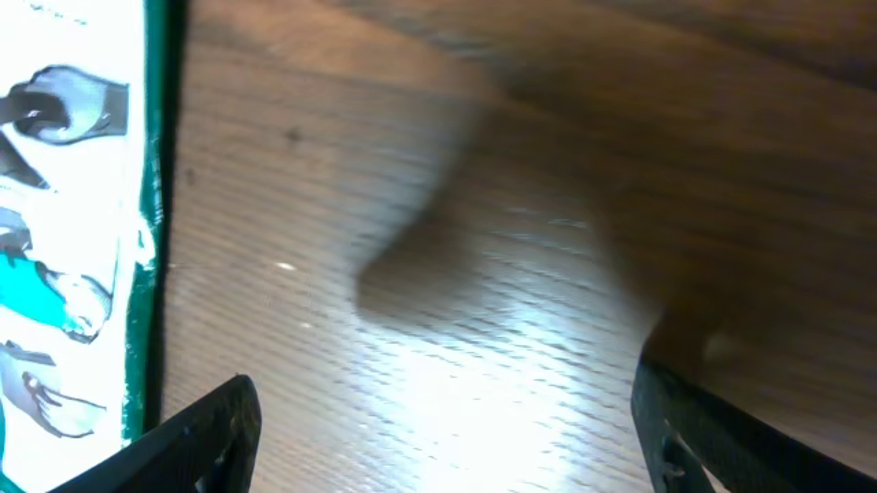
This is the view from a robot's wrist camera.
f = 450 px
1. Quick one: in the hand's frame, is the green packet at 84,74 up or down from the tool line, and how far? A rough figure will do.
up: 6 cm
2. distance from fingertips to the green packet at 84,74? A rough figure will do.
about 12 cm
